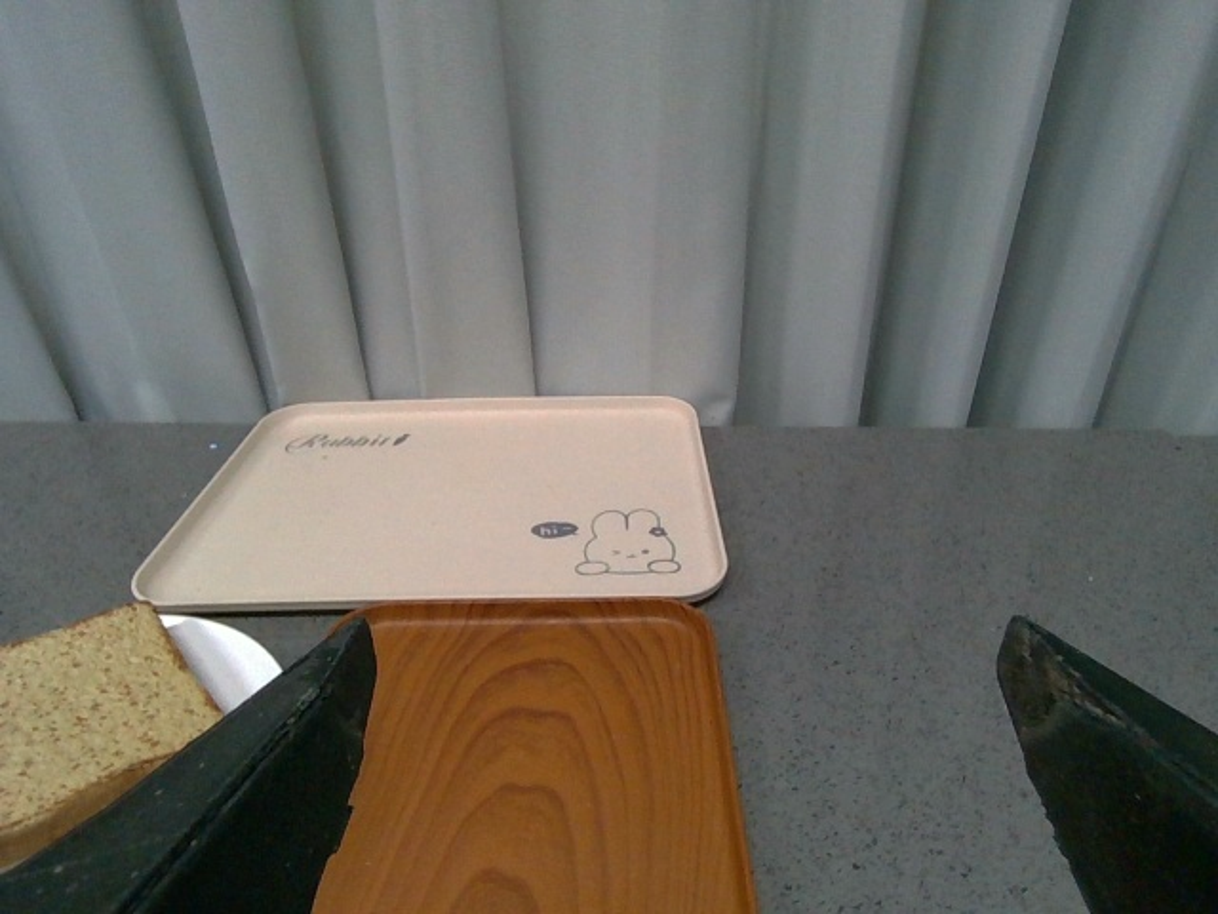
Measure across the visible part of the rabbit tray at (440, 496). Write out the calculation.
Physical size ≈ 37.9 cm
Opposite edges: (187, 509), (712, 496)
Size in pixels = √((712 − 187)² + (509 − 496)²) = 525 px
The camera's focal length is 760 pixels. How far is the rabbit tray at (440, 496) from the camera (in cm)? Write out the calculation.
Depth = focal length × physical size ÷ size in pixels = 760 × 37.9 ÷ 525 = 54.9 cm
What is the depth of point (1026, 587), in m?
0.474
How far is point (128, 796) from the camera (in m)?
0.068
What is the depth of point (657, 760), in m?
0.365
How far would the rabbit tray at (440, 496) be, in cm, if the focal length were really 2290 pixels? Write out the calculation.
Depth = focal length × physical size ÷ size in pixels = 2290 × 37.9 ÷ 525 = 165.3 cm
